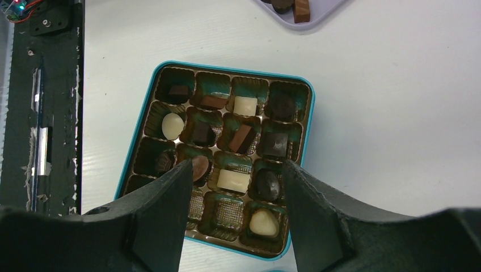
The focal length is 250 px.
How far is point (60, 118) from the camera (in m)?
0.354
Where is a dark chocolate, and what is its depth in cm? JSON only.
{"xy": [244, 136], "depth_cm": 27.6}
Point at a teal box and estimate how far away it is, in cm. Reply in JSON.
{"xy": [224, 208], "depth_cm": 27.3}
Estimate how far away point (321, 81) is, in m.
0.310
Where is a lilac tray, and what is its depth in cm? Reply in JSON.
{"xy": [285, 20], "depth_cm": 33.3}
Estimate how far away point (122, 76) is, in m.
0.356
